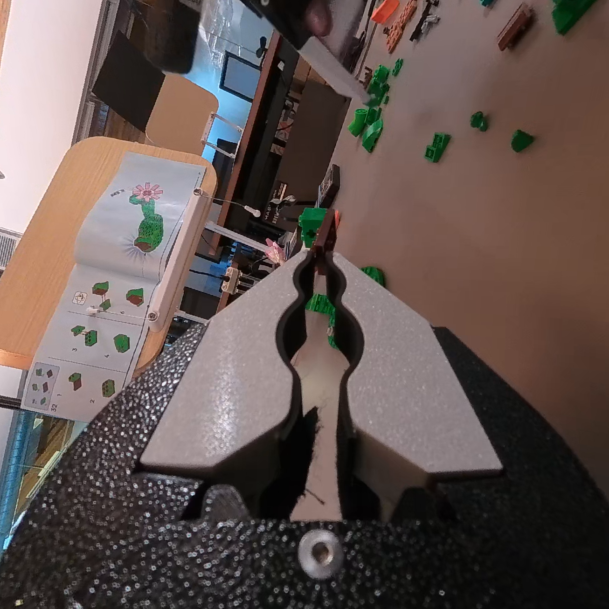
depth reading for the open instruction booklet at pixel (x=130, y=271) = 51.2 centimeters.
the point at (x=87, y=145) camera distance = 58.4 centimeters.
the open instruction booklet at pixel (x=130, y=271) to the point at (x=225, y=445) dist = 50.0 centimeters.
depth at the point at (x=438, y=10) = 29.2 centimeters.
